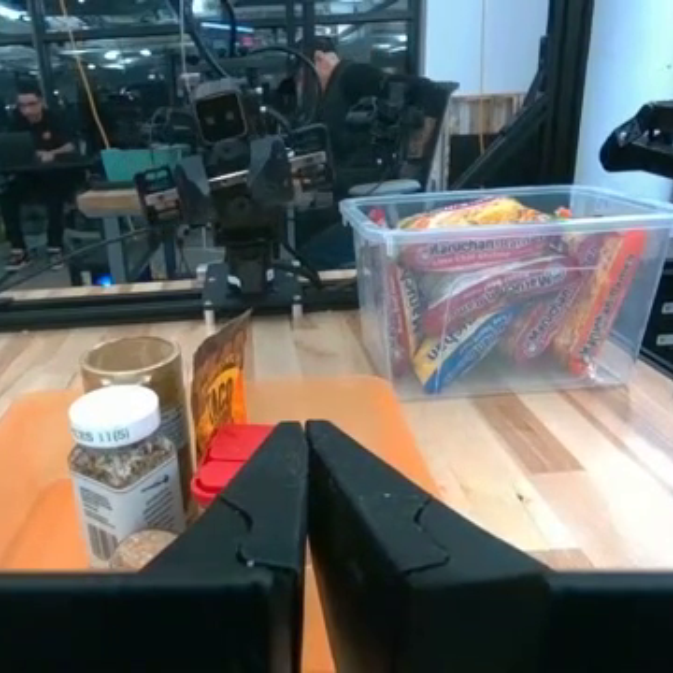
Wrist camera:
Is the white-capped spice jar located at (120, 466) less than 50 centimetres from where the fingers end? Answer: yes
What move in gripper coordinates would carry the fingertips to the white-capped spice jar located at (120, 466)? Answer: 7.6 centimetres left, 10.2 centimetres down, 15.9 centimetres forward
